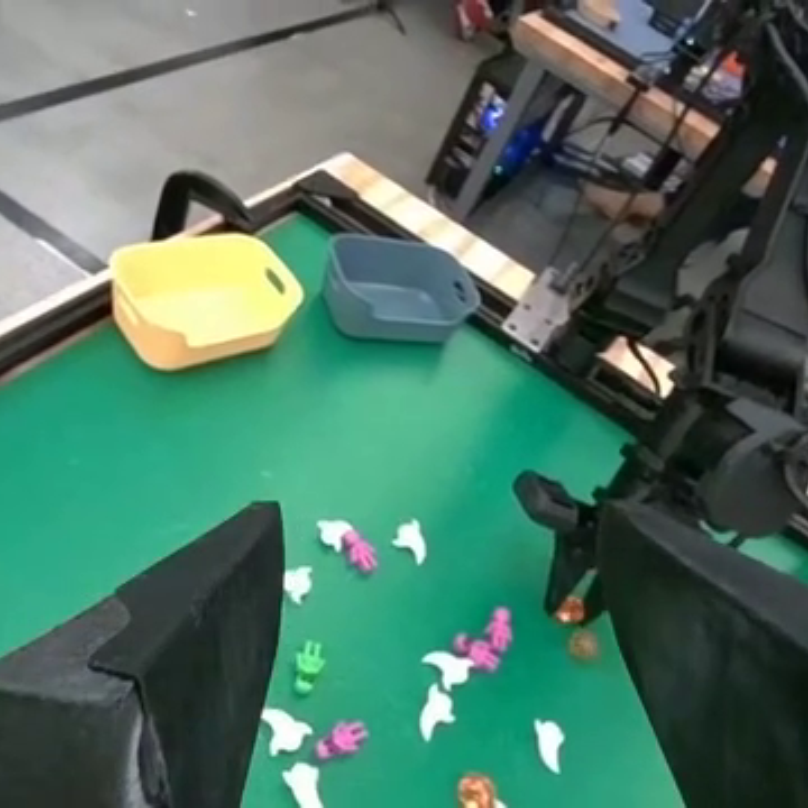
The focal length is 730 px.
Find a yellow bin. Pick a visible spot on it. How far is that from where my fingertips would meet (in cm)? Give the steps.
Where the fingertips would meet: pixel (442, 538), depth ≈ 11.0 cm
Yellow bin: pixel (205, 290), depth ≈ 69.4 cm
Forward = object depth - fingertip depth = 69.4 - 11.0 = 58.4 cm
Right of the fingertips ≈ -17.2 cm
Down from the fingertips ≈ -13.4 cm
Distance = √(forward² + right² + down²) = √(58.4² + (-17.2)² + (-13.4)²) = 62.3 cm
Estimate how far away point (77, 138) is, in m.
2.43
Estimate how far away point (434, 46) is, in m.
4.34
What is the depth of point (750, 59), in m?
0.55
